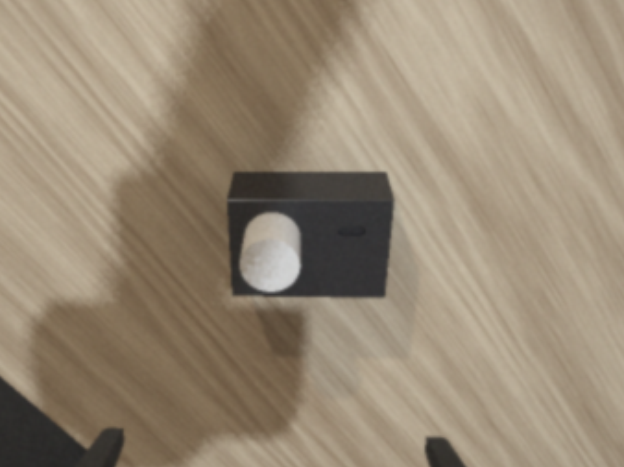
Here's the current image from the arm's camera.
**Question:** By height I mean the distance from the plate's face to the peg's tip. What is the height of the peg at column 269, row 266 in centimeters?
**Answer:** 2.6 cm

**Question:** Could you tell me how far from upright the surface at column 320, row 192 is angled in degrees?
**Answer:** 2°

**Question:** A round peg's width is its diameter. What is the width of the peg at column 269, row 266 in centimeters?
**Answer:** 2.6 cm

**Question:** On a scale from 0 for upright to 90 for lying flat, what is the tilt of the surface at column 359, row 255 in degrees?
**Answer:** 90°

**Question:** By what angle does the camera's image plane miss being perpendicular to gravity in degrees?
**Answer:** 27°

